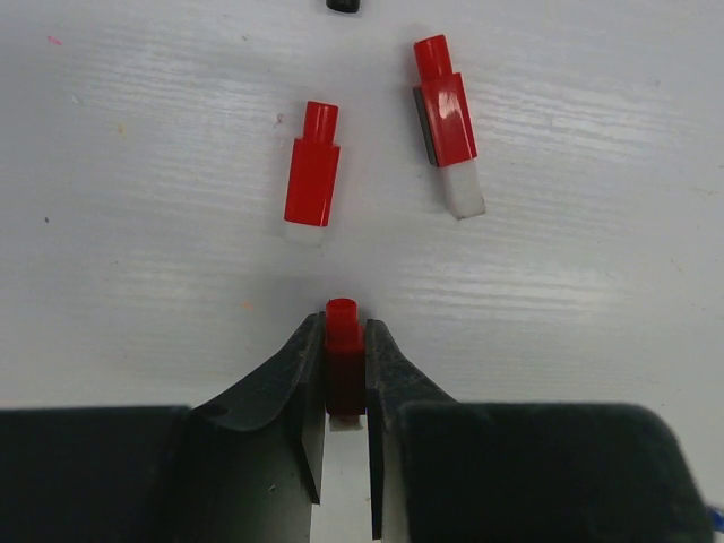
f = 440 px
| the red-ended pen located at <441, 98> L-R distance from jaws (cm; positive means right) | 2.6 |
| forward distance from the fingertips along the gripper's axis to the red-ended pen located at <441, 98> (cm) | 3.0 |
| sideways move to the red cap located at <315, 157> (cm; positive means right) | -0.8 |
